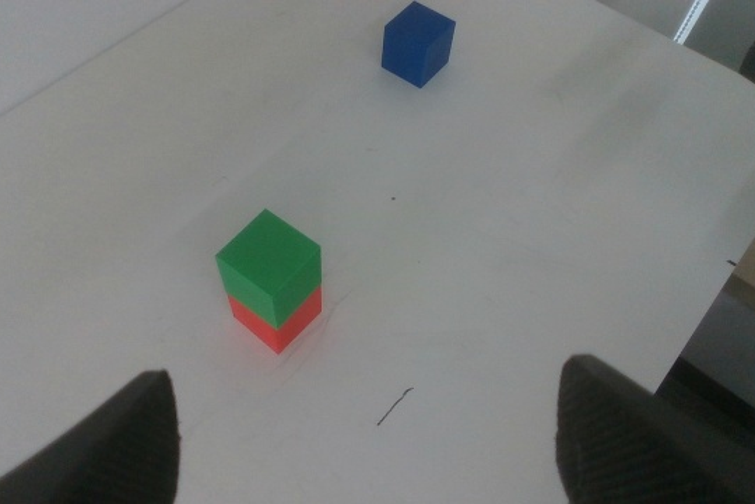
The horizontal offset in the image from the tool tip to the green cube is 0.058 m left.
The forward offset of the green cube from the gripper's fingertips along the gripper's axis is 0.288 m.
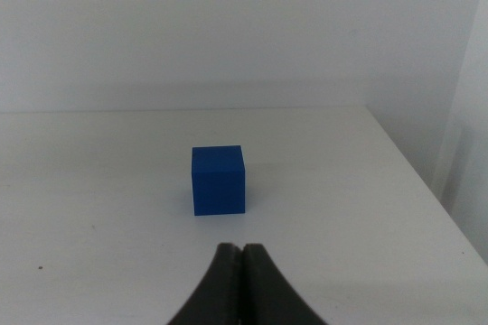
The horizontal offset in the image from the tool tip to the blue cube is 0.007 m left.
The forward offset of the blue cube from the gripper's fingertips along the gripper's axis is 0.252 m.
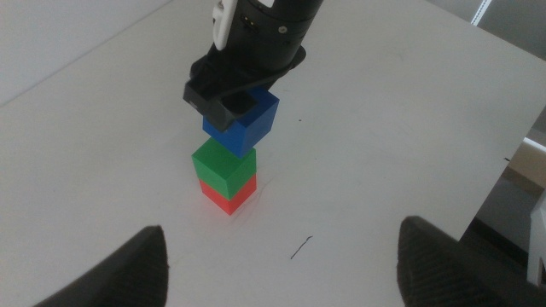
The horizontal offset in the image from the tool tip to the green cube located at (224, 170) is 0.055 m left.
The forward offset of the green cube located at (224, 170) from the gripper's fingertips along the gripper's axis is 0.276 m.
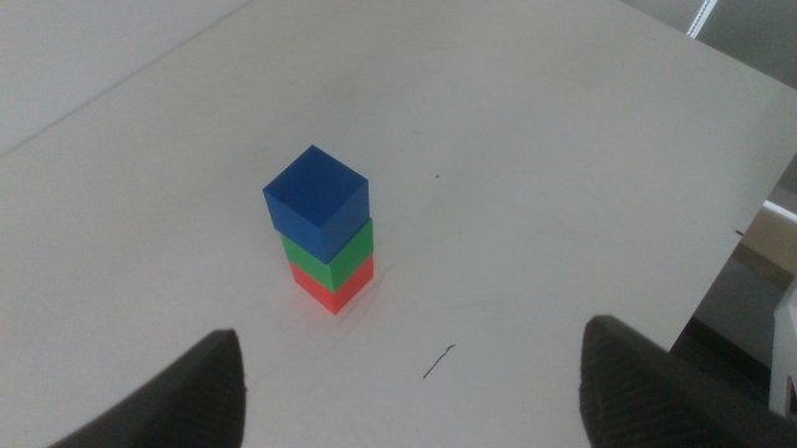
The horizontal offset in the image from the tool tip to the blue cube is 0.059 m left.
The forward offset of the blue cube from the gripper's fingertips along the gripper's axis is 0.267 m.
